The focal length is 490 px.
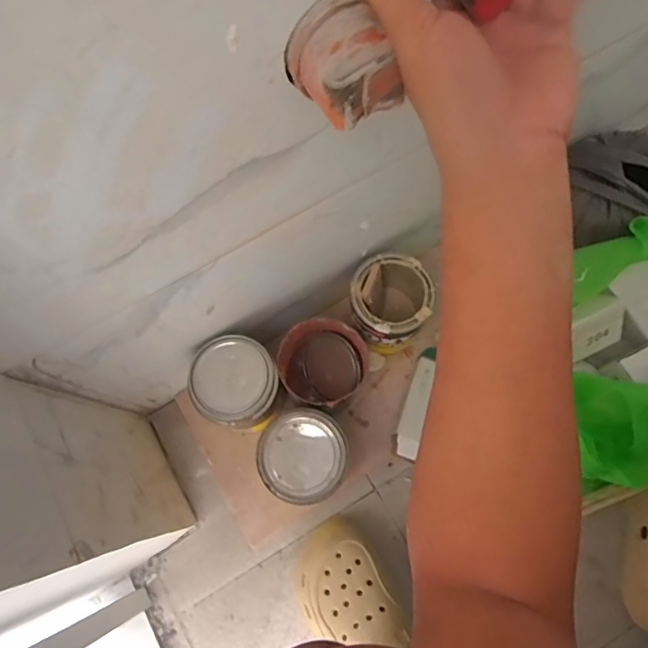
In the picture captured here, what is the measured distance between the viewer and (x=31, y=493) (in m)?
0.362

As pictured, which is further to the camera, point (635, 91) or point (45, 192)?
point (635, 91)

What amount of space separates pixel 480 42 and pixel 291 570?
0.633 m

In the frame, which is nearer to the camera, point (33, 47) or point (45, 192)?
point (33, 47)

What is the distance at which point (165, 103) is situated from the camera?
276 millimetres

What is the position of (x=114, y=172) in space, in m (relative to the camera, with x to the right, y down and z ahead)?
(-0.126, -0.091, 0.295)

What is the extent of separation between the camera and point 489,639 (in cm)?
22.5

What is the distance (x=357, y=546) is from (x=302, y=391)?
0.215m

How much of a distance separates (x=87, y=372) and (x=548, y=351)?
43.5cm

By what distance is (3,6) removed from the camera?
0.195m

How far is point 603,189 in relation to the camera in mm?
627

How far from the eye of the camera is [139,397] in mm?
631

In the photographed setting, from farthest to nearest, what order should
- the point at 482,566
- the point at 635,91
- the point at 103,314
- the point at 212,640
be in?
the point at 635,91, the point at 212,640, the point at 103,314, the point at 482,566

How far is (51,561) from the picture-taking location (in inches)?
13.61

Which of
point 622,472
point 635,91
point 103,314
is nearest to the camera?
point 103,314

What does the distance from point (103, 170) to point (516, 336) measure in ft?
0.824

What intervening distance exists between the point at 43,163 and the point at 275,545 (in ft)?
1.818

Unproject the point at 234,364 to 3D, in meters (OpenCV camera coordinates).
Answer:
(-0.106, 0.047, 0.577)

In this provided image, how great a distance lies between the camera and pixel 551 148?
0.233 m

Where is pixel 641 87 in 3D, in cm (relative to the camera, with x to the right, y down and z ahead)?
(59.5, -44.3, 91.7)

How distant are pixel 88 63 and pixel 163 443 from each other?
0.556m

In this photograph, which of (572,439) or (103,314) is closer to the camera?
(572,439)

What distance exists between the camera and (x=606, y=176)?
62.9 cm
